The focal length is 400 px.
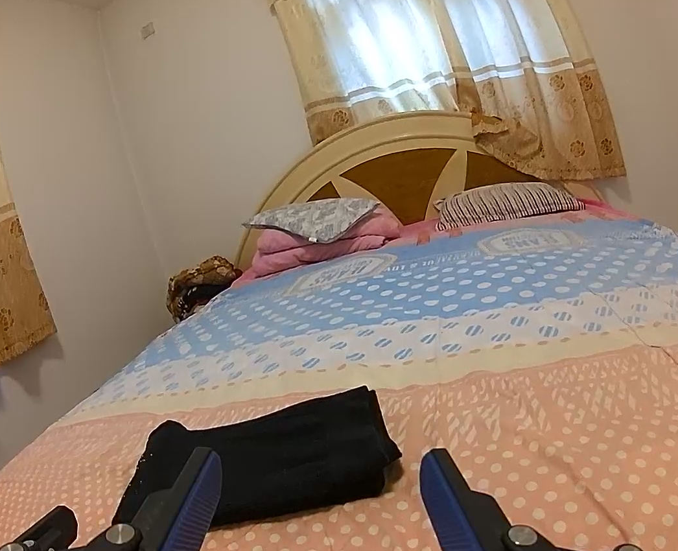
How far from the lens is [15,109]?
1392 millimetres

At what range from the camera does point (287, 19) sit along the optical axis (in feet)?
6.104

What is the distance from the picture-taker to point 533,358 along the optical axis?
0.468 m

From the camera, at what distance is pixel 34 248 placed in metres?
1.451

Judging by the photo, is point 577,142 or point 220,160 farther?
point 220,160

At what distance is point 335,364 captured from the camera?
1.996ft

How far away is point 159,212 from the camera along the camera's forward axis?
89.17 inches

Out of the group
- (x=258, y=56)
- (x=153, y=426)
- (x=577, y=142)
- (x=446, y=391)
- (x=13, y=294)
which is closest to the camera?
(x=446, y=391)

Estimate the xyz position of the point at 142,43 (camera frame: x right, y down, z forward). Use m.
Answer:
(-1.209, -1.581, 2.074)

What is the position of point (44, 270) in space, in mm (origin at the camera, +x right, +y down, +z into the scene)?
(-1334, -87, 1482)

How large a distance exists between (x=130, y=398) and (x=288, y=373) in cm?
34.6

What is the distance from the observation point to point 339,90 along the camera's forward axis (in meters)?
1.945

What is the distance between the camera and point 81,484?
40.9cm

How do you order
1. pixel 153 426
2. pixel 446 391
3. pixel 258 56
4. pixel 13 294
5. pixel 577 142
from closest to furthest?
pixel 446 391
pixel 153 426
pixel 13 294
pixel 577 142
pixel 258 56

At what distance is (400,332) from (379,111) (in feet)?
5.131

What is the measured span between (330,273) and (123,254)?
1.375 meters

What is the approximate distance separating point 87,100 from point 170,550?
2.613 metres

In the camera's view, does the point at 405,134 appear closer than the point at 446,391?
No

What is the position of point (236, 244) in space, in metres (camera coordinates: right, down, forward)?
(-0.564, -0.185, 2.195)

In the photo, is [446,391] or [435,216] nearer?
[446,391]

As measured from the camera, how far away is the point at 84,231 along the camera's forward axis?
1.778m

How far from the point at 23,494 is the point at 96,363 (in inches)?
56.52

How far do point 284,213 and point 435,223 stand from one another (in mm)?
655
